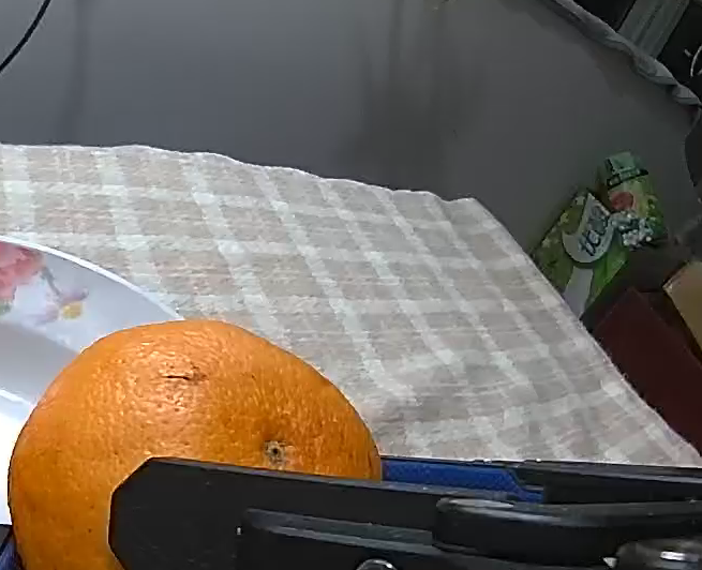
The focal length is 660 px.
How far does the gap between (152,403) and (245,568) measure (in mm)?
35

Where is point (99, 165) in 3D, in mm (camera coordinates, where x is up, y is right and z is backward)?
(61, -120, -302)

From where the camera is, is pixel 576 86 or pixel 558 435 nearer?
pixel 558 435

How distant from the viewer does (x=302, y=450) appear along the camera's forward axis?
0.10m

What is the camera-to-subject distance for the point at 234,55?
19.25 inches

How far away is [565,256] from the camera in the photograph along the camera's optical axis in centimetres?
84.7

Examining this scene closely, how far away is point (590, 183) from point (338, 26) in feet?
1.54

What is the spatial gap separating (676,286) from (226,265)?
66.8 cm

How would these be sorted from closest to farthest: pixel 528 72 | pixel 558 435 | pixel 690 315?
pixel 558 435
pixel 528 72
pixel 690 315

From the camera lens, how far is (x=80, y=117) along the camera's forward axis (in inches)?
17.97

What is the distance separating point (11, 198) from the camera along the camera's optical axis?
25.0cm

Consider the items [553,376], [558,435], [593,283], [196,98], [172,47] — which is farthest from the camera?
[593,283]

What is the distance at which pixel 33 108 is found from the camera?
0.43 m

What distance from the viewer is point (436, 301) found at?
1.179 feet

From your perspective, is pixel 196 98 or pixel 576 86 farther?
pixel 576 86

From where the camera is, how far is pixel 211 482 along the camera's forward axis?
0.08 m

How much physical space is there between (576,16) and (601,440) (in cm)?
46.9

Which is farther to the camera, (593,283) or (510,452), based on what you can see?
(593,283)

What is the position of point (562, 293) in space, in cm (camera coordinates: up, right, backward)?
(-0.5, 28.3, -85.1)

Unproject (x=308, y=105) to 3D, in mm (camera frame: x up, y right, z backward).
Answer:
(156, -33, -559)

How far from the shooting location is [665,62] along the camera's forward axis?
185.0 cm

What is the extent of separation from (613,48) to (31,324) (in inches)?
27.85

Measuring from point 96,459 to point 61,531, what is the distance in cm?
1.3
